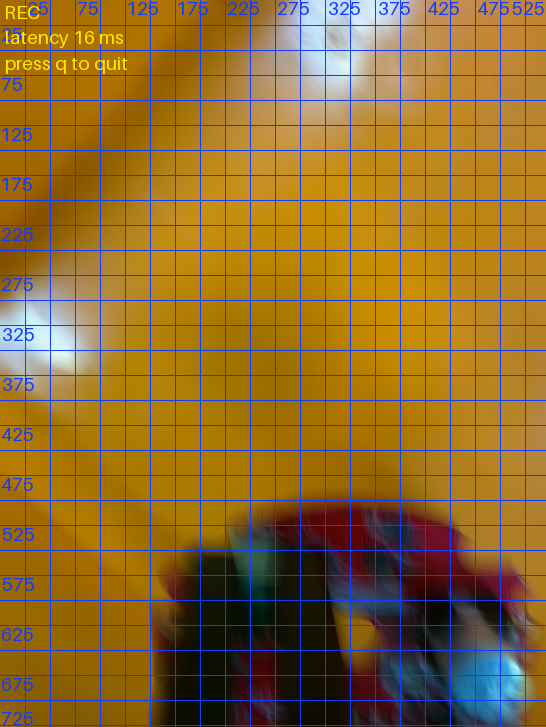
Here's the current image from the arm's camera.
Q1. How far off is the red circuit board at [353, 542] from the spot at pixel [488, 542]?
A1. 9.2cm

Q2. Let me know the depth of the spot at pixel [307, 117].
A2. 13.2cm

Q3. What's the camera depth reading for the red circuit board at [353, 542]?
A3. 11.9cm

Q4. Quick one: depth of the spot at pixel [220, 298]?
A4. 15.3cm

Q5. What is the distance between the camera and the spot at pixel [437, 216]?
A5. 13.7cm

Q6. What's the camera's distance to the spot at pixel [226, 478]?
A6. 17.8cm

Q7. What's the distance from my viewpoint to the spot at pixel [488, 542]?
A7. 17.7cm

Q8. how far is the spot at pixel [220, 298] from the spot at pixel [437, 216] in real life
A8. 7.4cm

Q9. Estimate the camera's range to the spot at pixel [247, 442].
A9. 17.1cm

